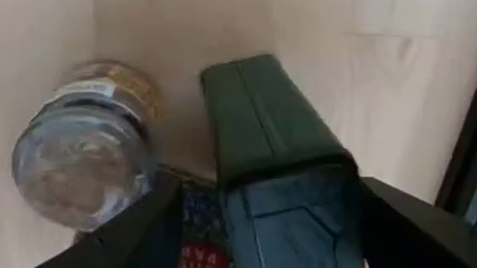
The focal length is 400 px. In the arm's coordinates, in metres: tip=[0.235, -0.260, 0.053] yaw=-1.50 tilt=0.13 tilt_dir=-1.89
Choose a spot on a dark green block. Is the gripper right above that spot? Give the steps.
Dark green block: pixel (288, 172)
Spot straight below the gripper: (264, 193)
Error right in the picture ~ -0.002 m
Error up in the picture ~ 0.019 m
Picture right, in the arm's axes = (cos(yaw), sin(yaw)) = (cos(-1.50), sin(-1.50)) = (0.071, -0.997)
Picture up, in the arm's axes = (-sin(yaw), cos(yaw)) = (0.997, 0.071)
Move = error right * picture right + error up * picture up = -0.002 * (0.071, -0.997) + 0.019 * (0.997, 0.071) = (0.019, 0.003) m
New position = tip + move = (0.235, -0.260) + (0.019, 0.003) = (0.254, -0.257) m
Length of the move = sqrt(0.019**2 + 0.003**2) = 0.019 m
Lined up (within 0.02 m)? 0.019 < 0.02, so yes
